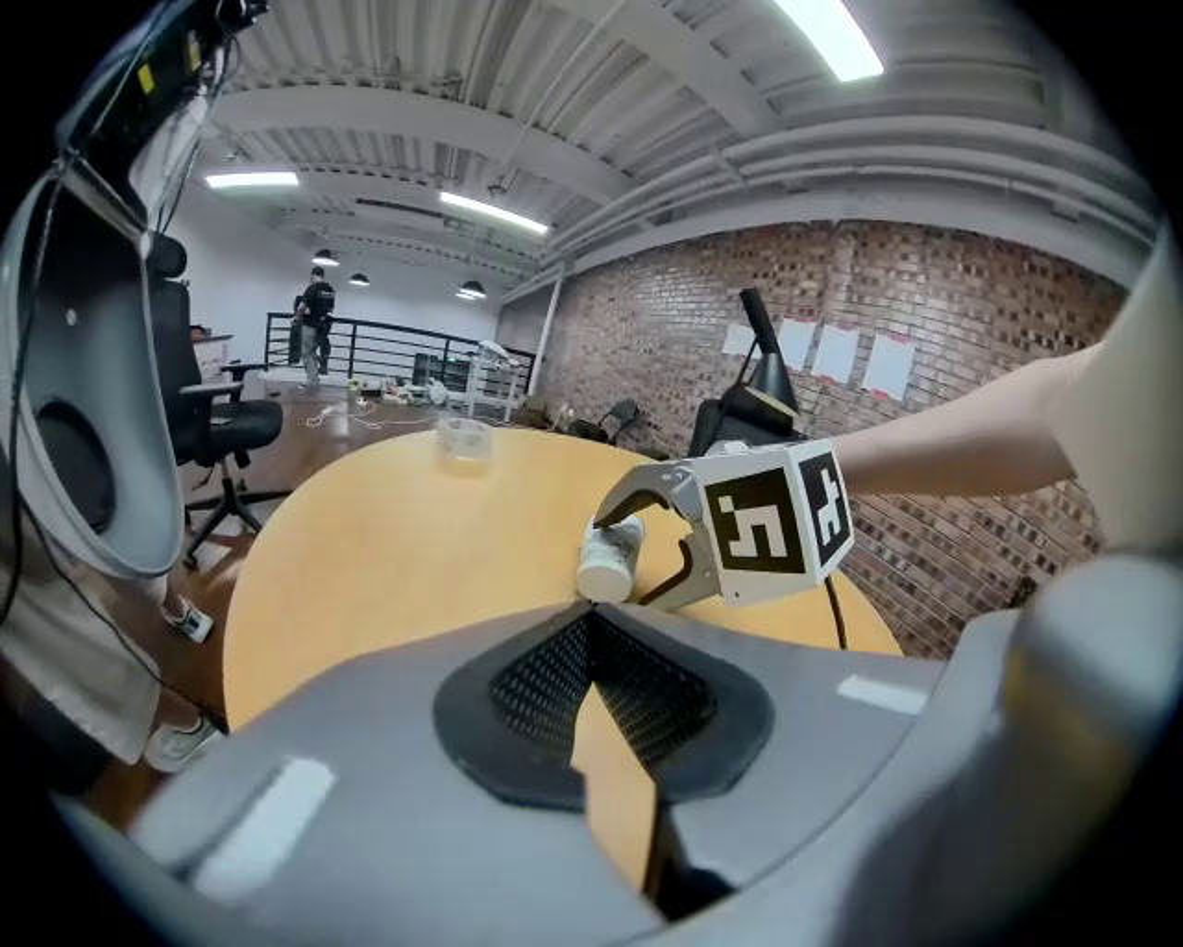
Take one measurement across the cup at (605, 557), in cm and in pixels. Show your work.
Real size ≈ 5.6 cm
Edge pixels: (581, 554), (636, 562)
Apparent size = sqrt((636 - 581)^2 + (562 - 554)^2) = 56 px
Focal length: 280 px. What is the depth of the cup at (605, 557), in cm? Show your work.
Distance from the camera = focal length * real size / apparent size = 280 * 5.6 / 56 = 28.0 cm
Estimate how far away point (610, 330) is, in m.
3.010
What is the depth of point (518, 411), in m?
4.142
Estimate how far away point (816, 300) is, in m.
1.221
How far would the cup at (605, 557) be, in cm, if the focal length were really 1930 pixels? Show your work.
Distance from the camera = focal length * real size / apparent size = 1930 * 5.6 / 56 = 193.0 cm
